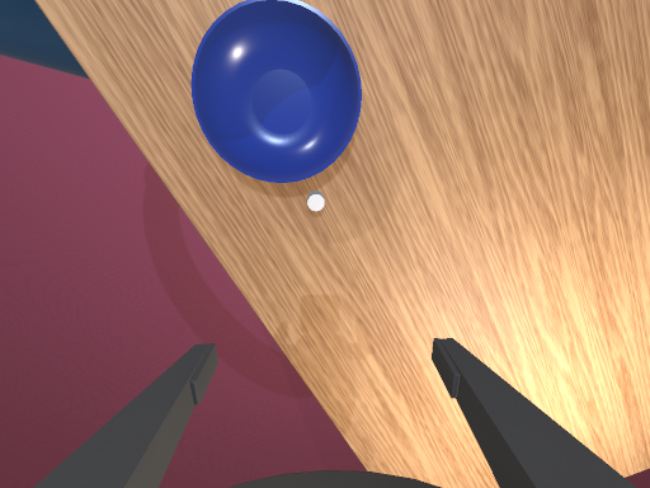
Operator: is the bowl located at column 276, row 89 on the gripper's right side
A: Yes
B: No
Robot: B
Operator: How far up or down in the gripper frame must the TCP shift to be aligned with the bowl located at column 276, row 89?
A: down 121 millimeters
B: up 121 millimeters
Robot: B
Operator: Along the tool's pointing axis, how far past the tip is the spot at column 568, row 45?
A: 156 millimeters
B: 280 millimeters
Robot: B
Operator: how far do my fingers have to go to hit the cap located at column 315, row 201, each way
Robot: left 7 millimeters, up 7 millimeters, forward 247 millimeters
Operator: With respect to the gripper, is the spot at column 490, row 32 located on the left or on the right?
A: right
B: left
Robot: A
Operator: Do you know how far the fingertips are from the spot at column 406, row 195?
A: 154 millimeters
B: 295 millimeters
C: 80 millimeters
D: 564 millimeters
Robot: B
